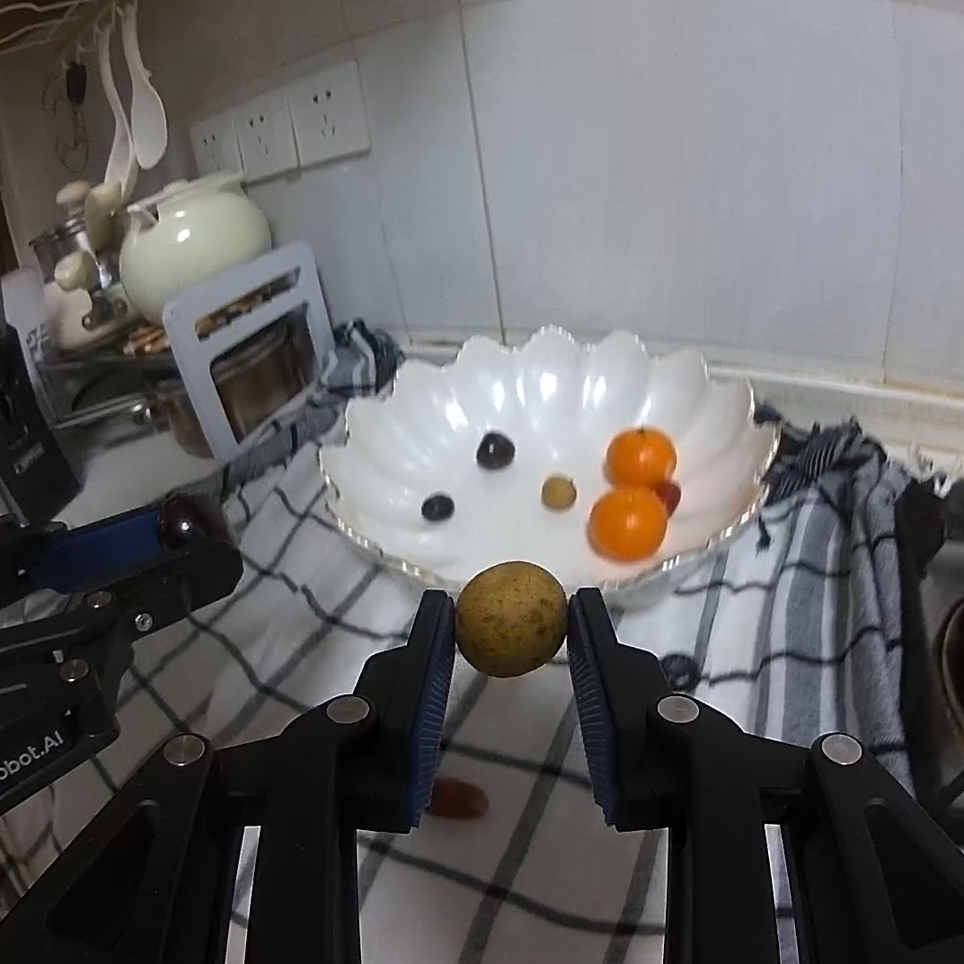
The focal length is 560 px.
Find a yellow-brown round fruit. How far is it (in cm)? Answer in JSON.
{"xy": [509, 605], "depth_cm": 11.4}
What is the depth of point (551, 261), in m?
0.445
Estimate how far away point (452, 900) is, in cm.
17.0
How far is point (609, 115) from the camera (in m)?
0.355
